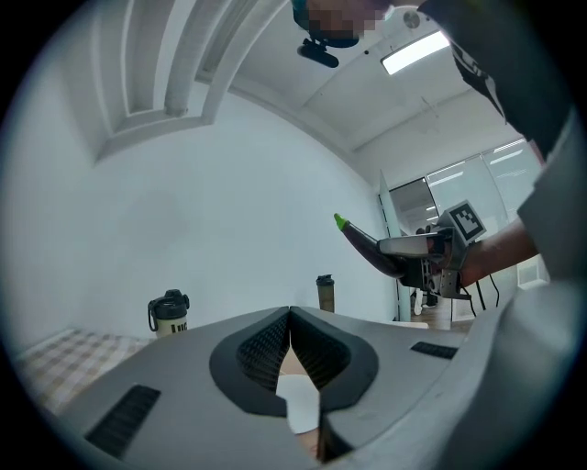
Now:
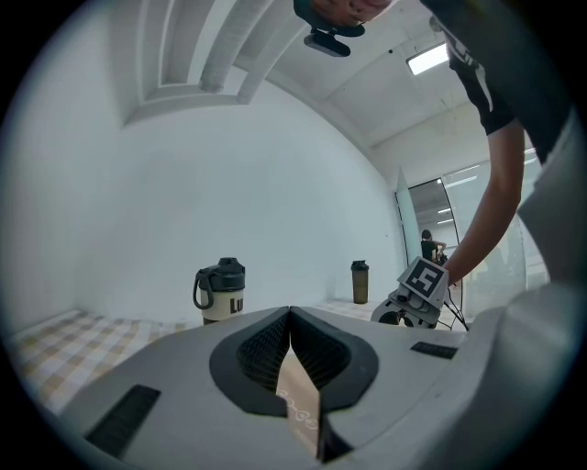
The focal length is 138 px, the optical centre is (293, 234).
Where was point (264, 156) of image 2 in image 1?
[226, 177]
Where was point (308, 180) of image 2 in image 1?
[275, 195]
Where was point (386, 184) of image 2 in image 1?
[369, 187]
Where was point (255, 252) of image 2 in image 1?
[216, 274]
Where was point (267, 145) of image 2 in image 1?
[230, 165]
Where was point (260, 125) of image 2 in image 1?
[223, 144]
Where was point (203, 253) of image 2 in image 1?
[168, 278]
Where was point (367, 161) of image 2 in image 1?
[347, 165]
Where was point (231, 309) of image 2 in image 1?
[173, 332]
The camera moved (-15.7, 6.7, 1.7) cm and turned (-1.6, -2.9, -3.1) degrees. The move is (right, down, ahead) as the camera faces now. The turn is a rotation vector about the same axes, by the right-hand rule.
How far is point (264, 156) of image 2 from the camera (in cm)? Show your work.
Match in image 1: (226, 177)
Lens distortion: too large to triangulate
Depth ≈ 66.2 cm
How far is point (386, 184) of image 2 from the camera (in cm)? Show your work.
Match in image 1: (369, 187)
Lens distortion: too large to triangulate
Depth ≈ 243.3 cm
